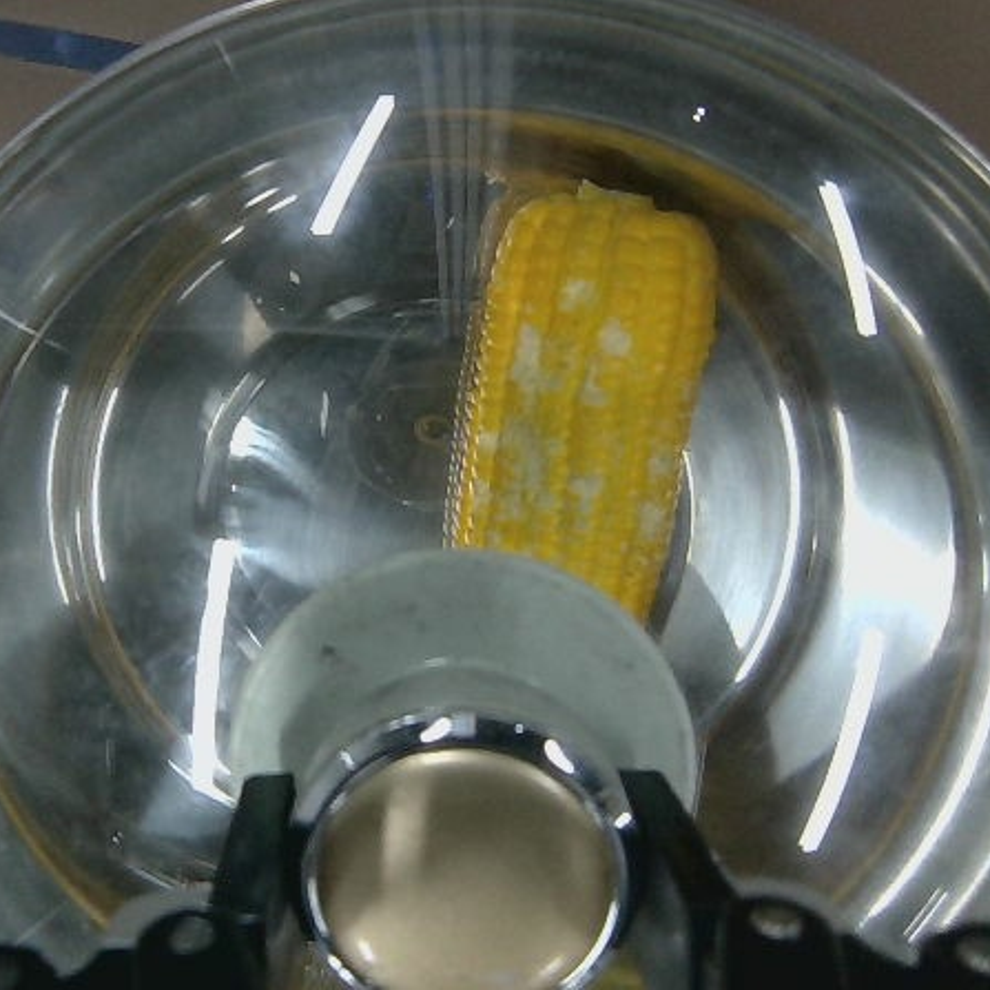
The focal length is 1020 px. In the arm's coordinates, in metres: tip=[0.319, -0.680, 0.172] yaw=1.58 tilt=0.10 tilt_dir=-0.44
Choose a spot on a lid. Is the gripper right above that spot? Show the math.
Lid: pixel (153, 397)
Where the gripper would land: (455, 836)
Offset right in the image ≈ -0.075 m
Offset up in the image ≈ 0.055 m
Image right, in the arm's axes = (cos(yaw), sin(yaw)) = (cos(1.58), sin(1.58)) = (-0.009, 1.000)
Image up, in the arm's axes = (-sin(yaw), cos(yaw)) = (-1.000, -0.009)
Move = offset right × image right + offset up × image up = -0.075 × (-0.009, 1.000) + 0.055 × (-1.000, -0.009) = (-0.054, -0.075) m
Target = tip + move = (0.319, -0.680) + (-0.054, -0.075) = (0.265, -0.755) m
Distance to move = √((-0.054)² + (-0.075)²) = 0.092 m
Lined up (within 0.02 m)? 0.092 ≥ 0.02, so no
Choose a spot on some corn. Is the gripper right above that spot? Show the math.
Corn: pixel (590, 346)
Where the gripper would land: (455, 836)
Offset right in the image ≈ 0.031 m
Offset up in the image ≈ 0.071 m
Image right, in the arm's axes = (cos(yaw), sin(yaw)) = (cos(1.58), sin(1.58)) = (-0.009, 1.000)
Image up, in the arm's axes = (-sin(yaw), cos(yaw)) = (-1.000, -0.009)
Move = offset right × image right + offset up × image up = 0.031 × (-0.009, 1.000) + 0.071 × (-1.000, -0.009) = (-0.071, 0.030) m
Target = tip + move = (0.319, -0.680) + (-0.071, 0.030) = (0.248, -0.650) m
Distance to move = √((-0.071)² + 0.030²) = 0.077 m
Lined up (within 0.02 m)? 0.077 ≥ 0.02, so no
